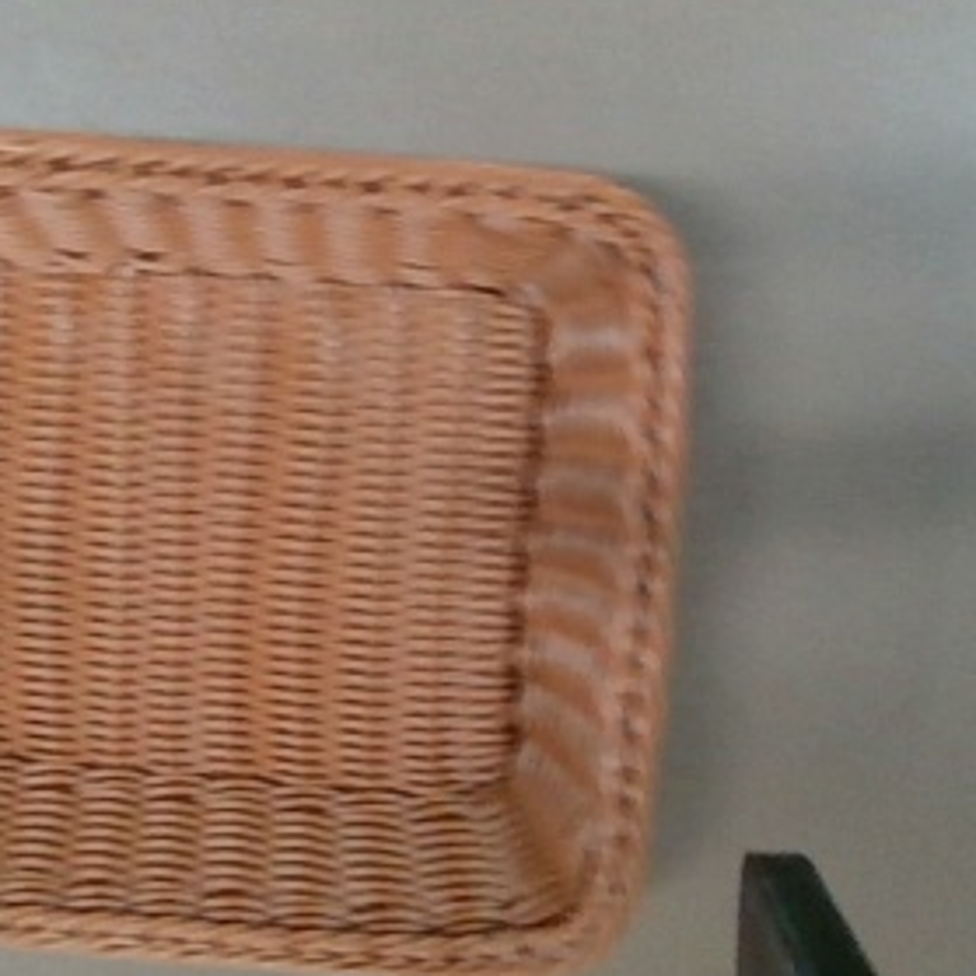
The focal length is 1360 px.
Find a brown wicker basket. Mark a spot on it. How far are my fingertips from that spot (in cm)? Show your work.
Where the fingertips would meet: at (342, 926), depth ~ 16.4 cm
Brown wicker basket: at (155, 522), depth ~ 45.1 cm
Forward = object depth - fingertip depth = 45.1 - 16.4 = 28.7 cm
Right of the fingertips ~ -8.0 cm
Down from the fingertips ~ -2.6 cm
Total distance = sqrt(forward**2 + right**2 + down**2) = sqrt(28.7**2 + (-8.0)**2 + (-2.6)**2) = 29.9 cm
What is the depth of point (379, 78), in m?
0.432
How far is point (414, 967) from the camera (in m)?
0.413
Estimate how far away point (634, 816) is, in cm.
41.0
